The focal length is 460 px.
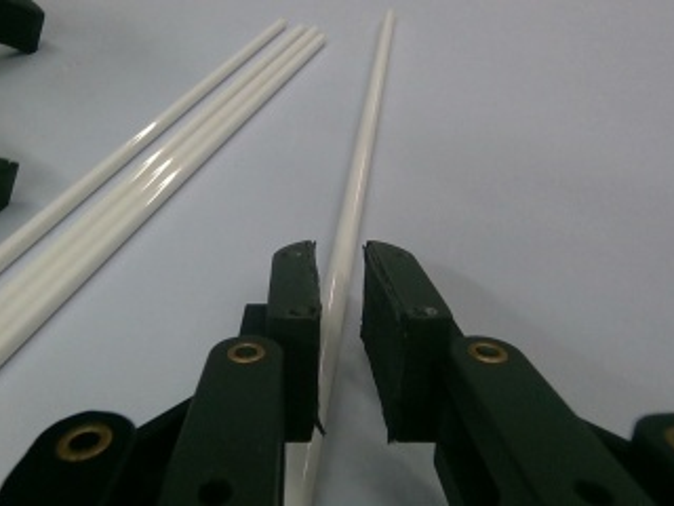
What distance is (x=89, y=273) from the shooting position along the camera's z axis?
0.133 m

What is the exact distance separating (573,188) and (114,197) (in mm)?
141

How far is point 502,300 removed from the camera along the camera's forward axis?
119mm

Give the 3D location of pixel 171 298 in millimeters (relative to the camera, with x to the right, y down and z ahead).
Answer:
(-48, 13, 128)

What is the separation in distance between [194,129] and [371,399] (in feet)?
0.360

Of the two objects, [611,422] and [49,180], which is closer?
[611,422]

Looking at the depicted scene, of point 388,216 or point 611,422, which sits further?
point 388,216

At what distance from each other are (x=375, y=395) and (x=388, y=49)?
0.417 ft

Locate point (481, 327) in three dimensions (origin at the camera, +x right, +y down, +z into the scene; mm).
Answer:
(35, 18, 116)

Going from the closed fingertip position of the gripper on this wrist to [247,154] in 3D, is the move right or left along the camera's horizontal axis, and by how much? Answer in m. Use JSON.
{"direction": "left", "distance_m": 0.031}

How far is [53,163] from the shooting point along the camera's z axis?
16.3 cm

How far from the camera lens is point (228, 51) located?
0.184 m

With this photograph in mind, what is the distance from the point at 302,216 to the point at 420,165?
40mm

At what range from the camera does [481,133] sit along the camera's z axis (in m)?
0.147

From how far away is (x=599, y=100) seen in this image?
0.489 ft

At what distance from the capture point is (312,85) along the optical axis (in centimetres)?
16.8

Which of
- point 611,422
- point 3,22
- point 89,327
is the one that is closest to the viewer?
point 611,422

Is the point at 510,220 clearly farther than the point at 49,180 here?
No

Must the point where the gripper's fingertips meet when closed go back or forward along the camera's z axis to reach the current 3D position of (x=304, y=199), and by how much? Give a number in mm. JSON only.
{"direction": "forward", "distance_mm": 29}

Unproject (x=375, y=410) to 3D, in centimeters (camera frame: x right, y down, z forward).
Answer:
(0.9, 3.7, 10.8)

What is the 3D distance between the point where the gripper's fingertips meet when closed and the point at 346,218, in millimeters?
29

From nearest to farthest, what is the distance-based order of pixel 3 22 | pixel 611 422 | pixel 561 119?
pixel 611 422, pixel 561 119, pixel 3 22

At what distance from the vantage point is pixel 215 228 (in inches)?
5.47

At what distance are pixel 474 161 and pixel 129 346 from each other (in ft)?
0.374

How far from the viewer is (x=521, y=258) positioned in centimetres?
12.4

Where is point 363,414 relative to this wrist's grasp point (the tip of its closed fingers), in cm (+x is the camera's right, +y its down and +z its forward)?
(0.6, 3.1, -0.5)

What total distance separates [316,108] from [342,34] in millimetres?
42
